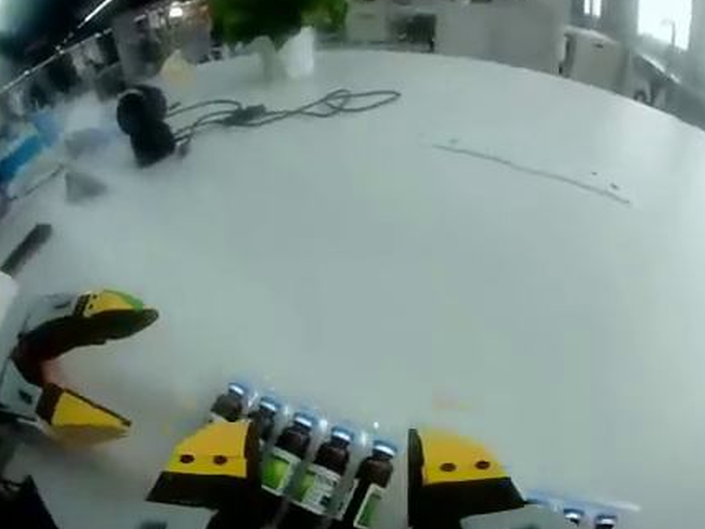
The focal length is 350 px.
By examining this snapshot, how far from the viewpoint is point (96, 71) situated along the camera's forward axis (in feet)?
11.284

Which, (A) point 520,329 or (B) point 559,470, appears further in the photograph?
(A) point 520,329

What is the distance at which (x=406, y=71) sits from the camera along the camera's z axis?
720 millimetres

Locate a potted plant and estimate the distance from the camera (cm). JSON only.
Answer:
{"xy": [278, 15], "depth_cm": 61.3}

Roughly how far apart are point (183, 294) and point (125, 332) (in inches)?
4.39

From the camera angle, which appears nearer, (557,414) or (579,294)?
(557,414)

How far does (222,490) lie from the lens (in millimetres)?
64

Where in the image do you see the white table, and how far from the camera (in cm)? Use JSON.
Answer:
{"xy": [459, 268], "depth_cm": 27.7}

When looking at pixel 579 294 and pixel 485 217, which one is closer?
pixel 579 294

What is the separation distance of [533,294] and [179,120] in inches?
29.79

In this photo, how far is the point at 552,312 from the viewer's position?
235 mm

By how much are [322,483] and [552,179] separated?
39.2cm

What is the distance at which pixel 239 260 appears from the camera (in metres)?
0.311

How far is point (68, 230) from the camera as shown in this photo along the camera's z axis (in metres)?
0.405

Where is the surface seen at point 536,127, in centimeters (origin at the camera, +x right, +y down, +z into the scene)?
(29.2, -21.6, 46.5)

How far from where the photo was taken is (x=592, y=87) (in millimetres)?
653

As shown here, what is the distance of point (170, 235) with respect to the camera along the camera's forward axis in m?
0.354

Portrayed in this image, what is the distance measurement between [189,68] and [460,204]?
1.499 m

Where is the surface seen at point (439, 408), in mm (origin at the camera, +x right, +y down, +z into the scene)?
(54, 89, 198)
